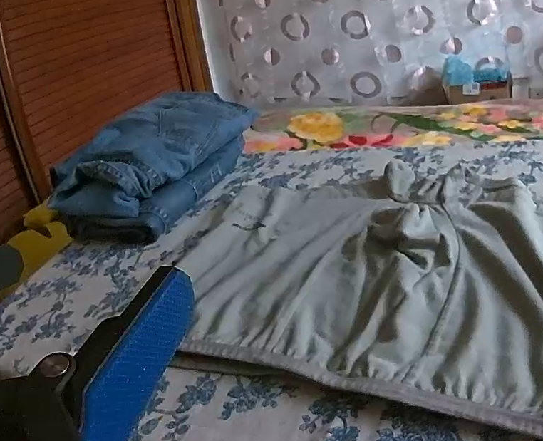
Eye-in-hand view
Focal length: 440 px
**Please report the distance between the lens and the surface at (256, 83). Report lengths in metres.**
2.334 m.

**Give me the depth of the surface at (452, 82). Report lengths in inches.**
70.3 in.

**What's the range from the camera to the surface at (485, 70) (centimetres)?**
176.6 cm.

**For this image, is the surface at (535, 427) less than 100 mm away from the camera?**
No.

